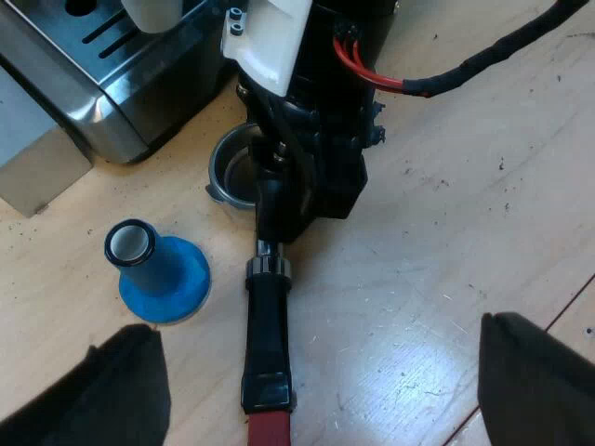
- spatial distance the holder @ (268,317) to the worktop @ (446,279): 10.7cm
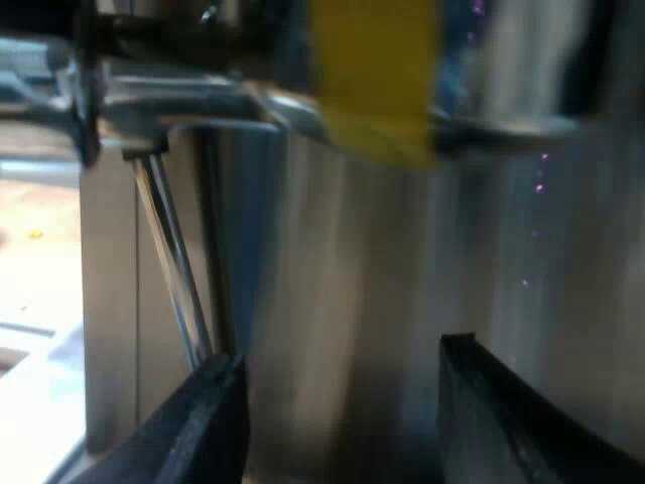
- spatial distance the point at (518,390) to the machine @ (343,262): 8.1cm
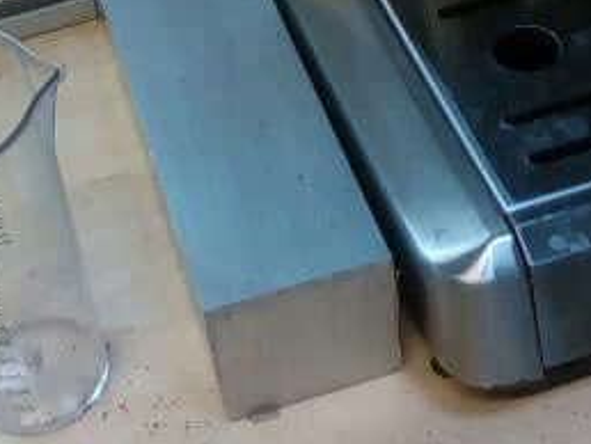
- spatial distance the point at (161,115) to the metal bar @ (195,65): 2.2cm
